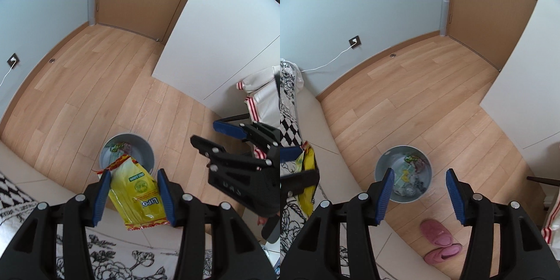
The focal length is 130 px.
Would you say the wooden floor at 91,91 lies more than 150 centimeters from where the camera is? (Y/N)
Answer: N
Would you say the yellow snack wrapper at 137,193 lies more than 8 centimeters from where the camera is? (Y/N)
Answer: Y
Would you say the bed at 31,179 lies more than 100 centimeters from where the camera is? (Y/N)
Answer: N
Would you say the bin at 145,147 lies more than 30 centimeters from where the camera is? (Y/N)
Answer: Y
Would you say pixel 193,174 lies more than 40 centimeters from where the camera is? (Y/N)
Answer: Y
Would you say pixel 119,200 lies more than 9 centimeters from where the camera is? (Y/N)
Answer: Y
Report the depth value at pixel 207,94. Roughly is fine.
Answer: It's 83 centimeters away.
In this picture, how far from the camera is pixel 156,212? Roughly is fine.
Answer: 11 centimeters from the camera.
